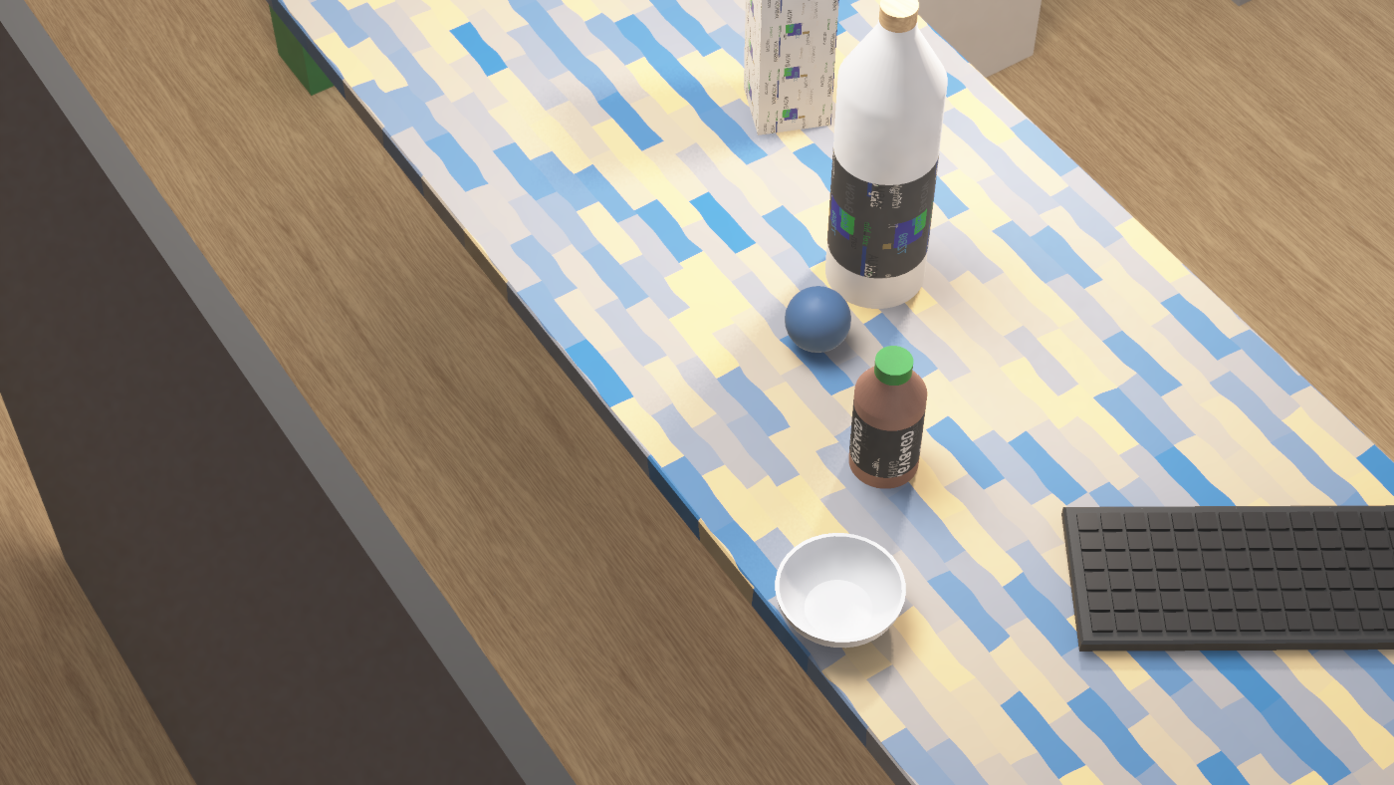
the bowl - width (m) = 0.1
